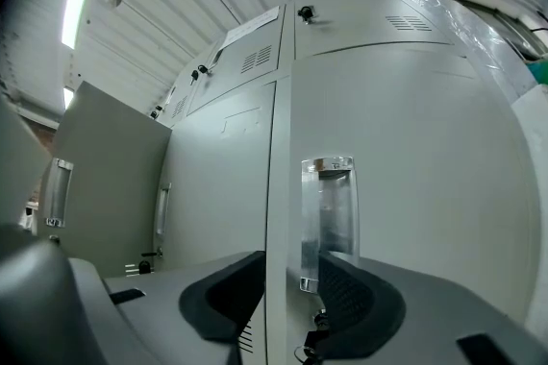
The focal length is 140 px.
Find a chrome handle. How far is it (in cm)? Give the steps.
Position in the image: (330, 226)
Opposite edges: (302, 224), (358, 225)
Span in pixels = √((358 − 302)² + (225 − 224)²) = 56 px
Actual span ≈ 4.6 cm
Depth = focal length × actual span ÷ span in pixels = 140 × 4.6 ÷ 56 = 11.5 cm
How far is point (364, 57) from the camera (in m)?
0.139
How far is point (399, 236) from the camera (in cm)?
9.1
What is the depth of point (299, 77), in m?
0.170
